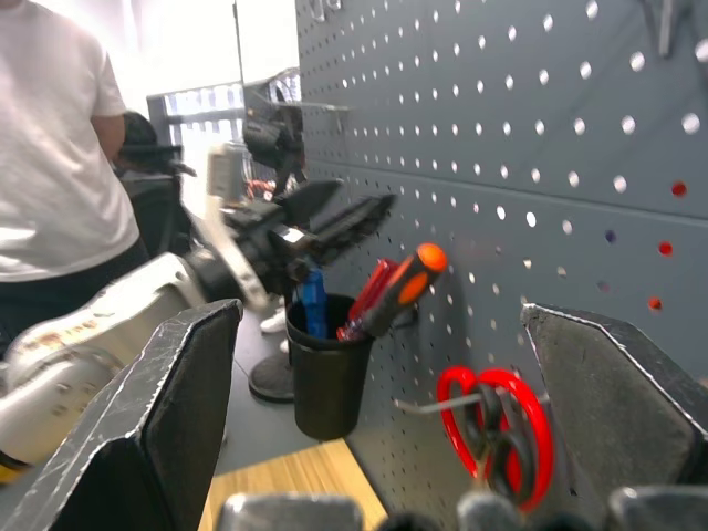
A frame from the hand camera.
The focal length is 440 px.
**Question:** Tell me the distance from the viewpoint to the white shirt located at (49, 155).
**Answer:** About 93.6 cm from the camera.

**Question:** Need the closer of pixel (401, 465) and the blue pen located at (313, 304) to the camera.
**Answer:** I'd say the blue pen located at (313, 304).

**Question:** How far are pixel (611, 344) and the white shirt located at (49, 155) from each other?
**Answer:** Close to 113.8 cm.

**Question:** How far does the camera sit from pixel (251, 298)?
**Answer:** Depth: 28.4 cm.

